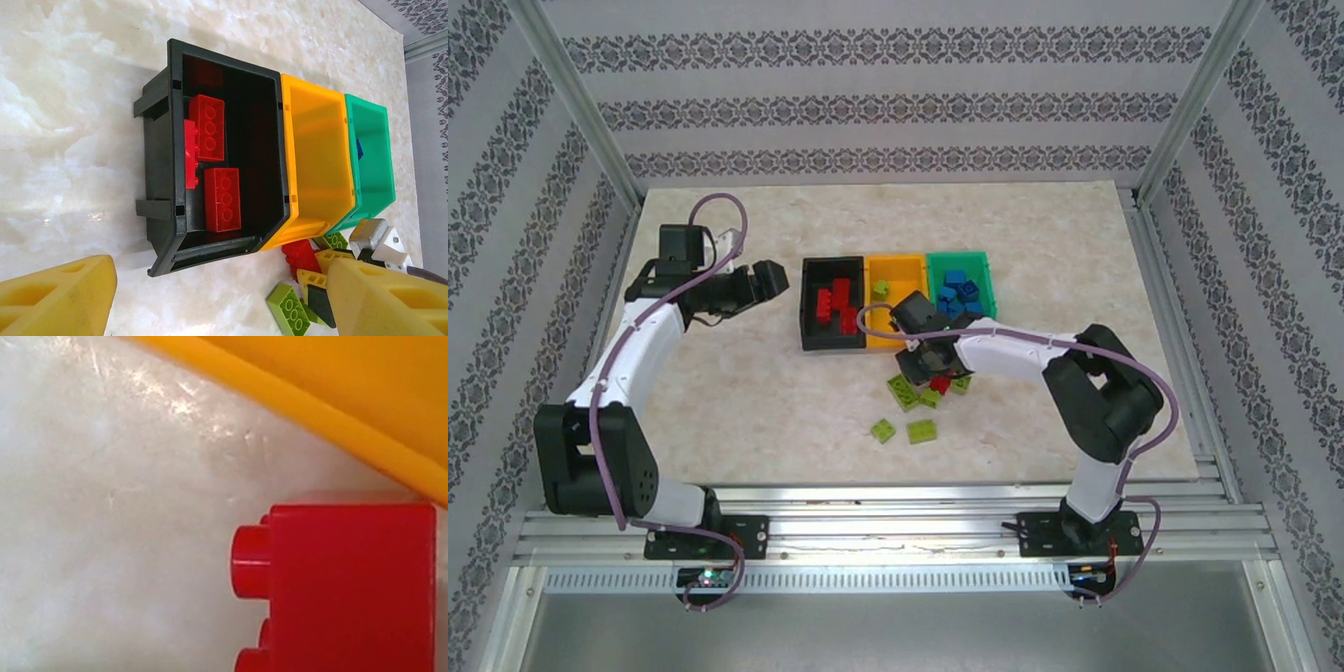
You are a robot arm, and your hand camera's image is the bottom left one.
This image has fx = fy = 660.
<question>Please identify which of the point at (168, 627) and the red brick at (350, 665) is nearest the camera.</question>
<answer>the red brick at (350, 665)</answer>
<question>I need to know: is the point at (289, 358) over 3 cm from the camera?</question>
<answer>yep</answer>
<question>At what distance from the camera does the point at (91, 504) appear in cm?</question>
<answer>11.1 cm</answer>
<question>Please report the distance between the lens and the point at (309, 603). Use cm.</question>
<answer>7.5 cm</answer>
